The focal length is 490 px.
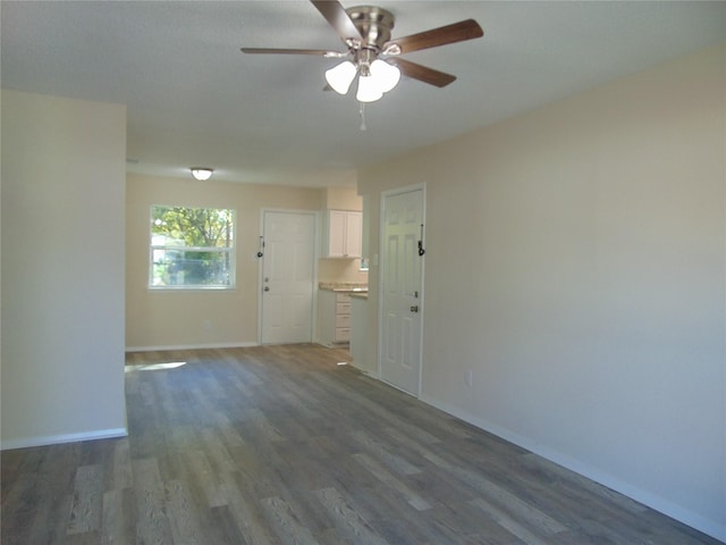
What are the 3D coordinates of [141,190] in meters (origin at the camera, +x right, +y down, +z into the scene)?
(-3.09, -1.15, 6.82)

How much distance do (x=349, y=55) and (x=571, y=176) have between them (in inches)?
71.0

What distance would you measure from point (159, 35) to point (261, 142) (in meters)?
2.22

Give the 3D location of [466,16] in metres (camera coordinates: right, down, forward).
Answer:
(0.47, -1.17, 2.23)

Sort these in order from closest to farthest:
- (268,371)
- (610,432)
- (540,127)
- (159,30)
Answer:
(159,30), (610,432), (540,127), (268,371)

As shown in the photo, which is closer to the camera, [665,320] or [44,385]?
[665,320]

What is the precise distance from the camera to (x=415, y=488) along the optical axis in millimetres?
2939

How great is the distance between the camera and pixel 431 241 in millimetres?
4699

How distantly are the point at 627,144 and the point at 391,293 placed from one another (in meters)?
2.95

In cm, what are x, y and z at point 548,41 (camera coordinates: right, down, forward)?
(93, -115, 245)

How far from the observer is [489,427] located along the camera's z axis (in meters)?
3.94

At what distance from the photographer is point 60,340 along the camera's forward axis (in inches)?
139

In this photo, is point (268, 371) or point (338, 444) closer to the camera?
point (338, 444)

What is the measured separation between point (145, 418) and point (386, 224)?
10.1 feet

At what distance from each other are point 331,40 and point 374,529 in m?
2.50

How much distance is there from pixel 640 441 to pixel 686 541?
0.53 metres

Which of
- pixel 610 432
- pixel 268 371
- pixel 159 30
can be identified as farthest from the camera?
pixel 268 371

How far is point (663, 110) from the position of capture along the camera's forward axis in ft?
8.95

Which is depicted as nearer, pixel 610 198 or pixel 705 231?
pixel 705 231

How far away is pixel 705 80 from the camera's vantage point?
2535 mm

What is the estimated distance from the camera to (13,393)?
3.41 meters

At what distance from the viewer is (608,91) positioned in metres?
3.01

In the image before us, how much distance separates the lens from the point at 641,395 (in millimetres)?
2816
